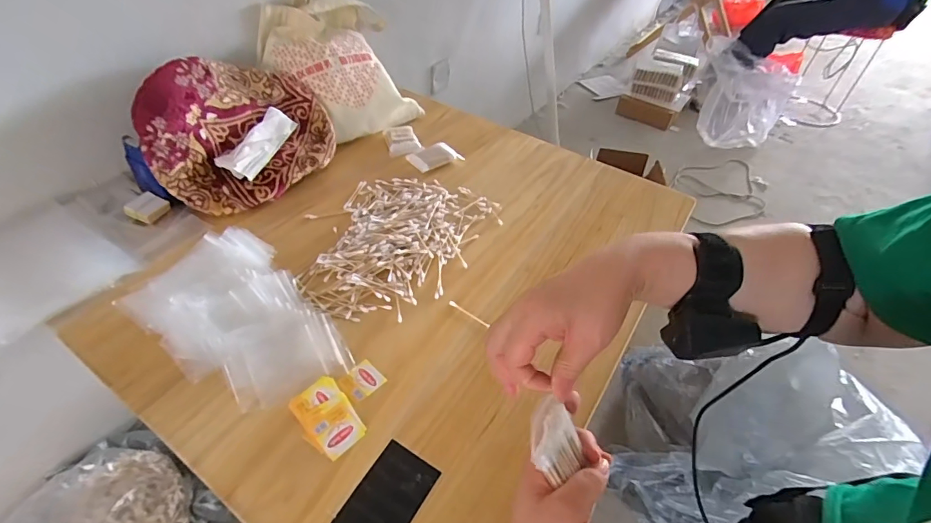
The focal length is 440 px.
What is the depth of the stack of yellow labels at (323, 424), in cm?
46.0
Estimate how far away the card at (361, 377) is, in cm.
49.8
